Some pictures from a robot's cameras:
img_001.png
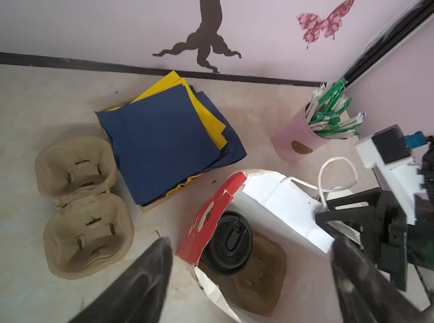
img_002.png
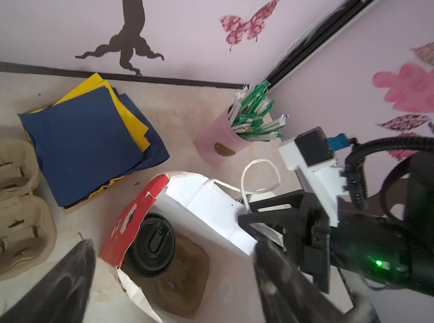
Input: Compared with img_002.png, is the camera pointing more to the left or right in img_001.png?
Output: left
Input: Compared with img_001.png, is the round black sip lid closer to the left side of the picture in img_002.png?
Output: yes
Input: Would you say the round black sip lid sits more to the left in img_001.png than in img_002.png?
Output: no
